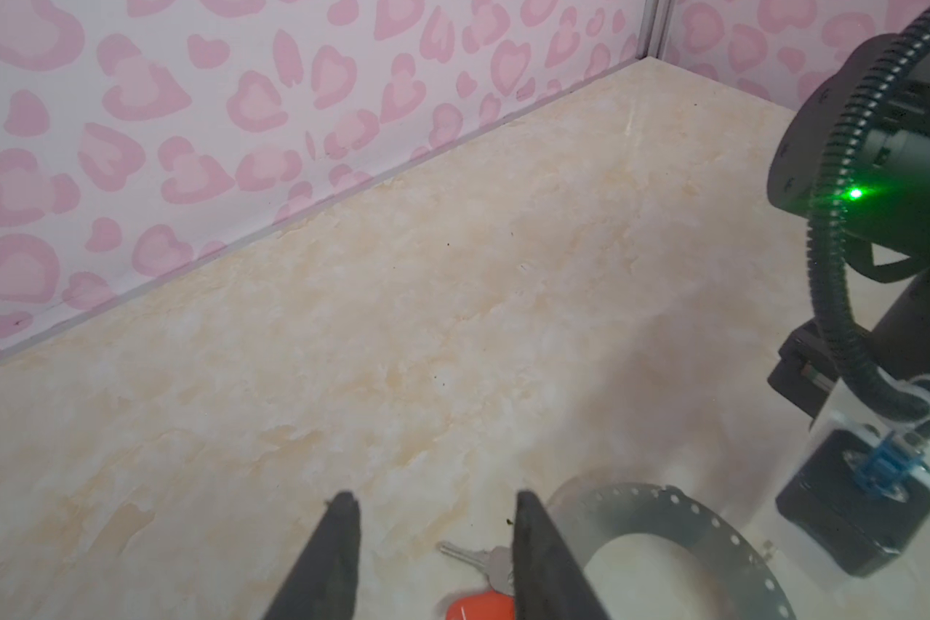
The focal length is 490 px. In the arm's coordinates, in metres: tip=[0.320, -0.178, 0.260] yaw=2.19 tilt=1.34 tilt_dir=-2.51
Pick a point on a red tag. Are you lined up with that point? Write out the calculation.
Red tag: at (480, 619)
Spot straight below the gripper: below the image
Error right in the image ≈ 0.014 m
Error up in the image ≈ 0.047 m
Image right, in the arm's axes = (cos(yaw), sin(yaw)) = (cos(2.19), sin(2.19)) = (-0.580, 0.814)
Image up, in the arm's axes = (-sin(yaw), cos(yaw)) = (-0.814, -0.580)
Move = error right · image right + error up · image up = 0.014 · (-0.580, 0.814) + 0.047 · (-0.814, -0.580) = (-0.046, -0.016) m
New position = tip + move = (0.320, -0.178) + (-0.046, -0.016) = (0.274, -0.194) m
Length of the move = √((-0.046)² + (-0.016)²) = 0.049 m
Lined up (within 0.02 m)? 0.049 ≥ 0.02, so no
